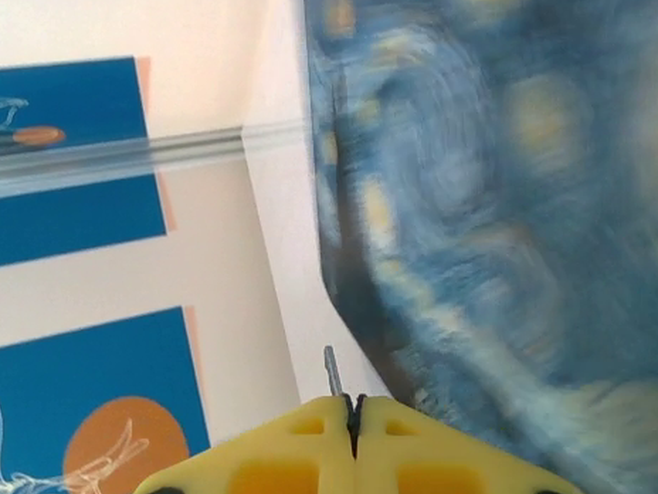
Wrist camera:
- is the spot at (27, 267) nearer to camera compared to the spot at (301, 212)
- no
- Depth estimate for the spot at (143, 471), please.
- 0.777m
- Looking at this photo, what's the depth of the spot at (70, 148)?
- 0.789m
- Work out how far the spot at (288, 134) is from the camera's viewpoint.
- 0.543m
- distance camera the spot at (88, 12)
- 0.498m
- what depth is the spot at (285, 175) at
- 0.592m
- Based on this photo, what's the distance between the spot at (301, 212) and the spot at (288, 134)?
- 0.077m
